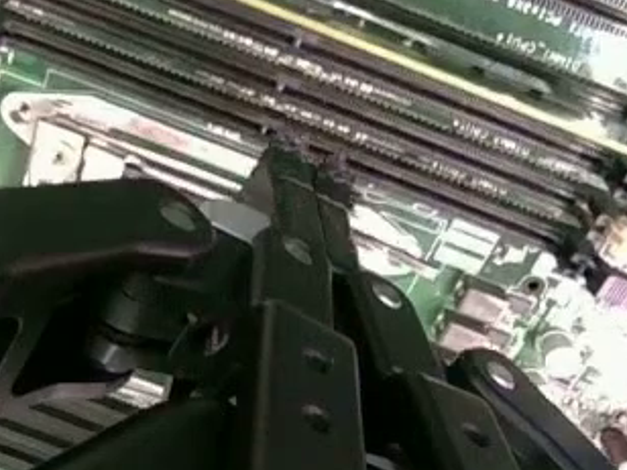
depth from camera for the surface at x=615, y=232
I need it in m. No need to be exact. Return JSON. -> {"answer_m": 0.17}
What's the depth of the surface at x=554, y=33 in this frame? I need it in m. No need to be exact. Return JSON. -> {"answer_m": 0.17}
In terms of distance from the camera, by what margin does the surface at x=119, y=151 exceed the surface at x=288, y=407? I need it in m. No need to be exact. Return JSON. -> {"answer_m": 0.10}
Give the 3D distance separating the surface at x=601, y=151 and the surface at x=554, y=33. I need it in m. No need to be exact. Return JSON. -> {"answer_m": 0.03}
Tell me the distance from the viewpoint to the surface at x=601, y=151. I need it in m. No need to be exact. Return JSON. -> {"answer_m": 0.17}
quick q: the surface at x=298, y=328 under 0.2 m from the cam? Return JSON. -> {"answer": true}
Can you tell how far the surface at x=585, y=204 is from the camera? I need it in m. No need to be exact. Return JSON. -> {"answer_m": 0.18}
